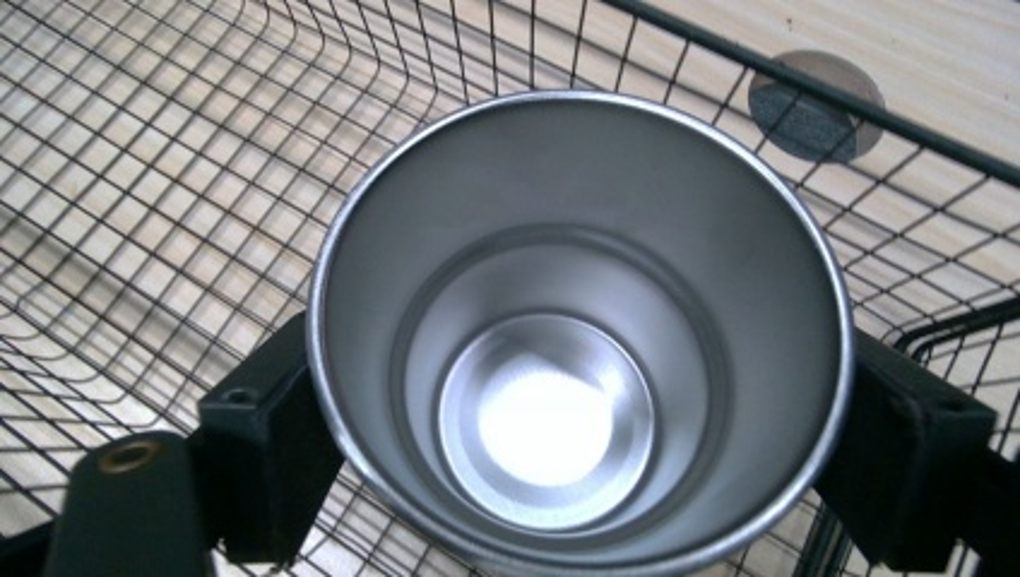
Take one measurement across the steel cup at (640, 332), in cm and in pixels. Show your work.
Real size ≈ 6.7 cm
Opposite edges: (311, 332), (850, 332)
Size in the image = 850 - 311 = 539 px
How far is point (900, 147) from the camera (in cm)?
18.4
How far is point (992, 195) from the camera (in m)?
0.179
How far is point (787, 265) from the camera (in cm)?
7.4
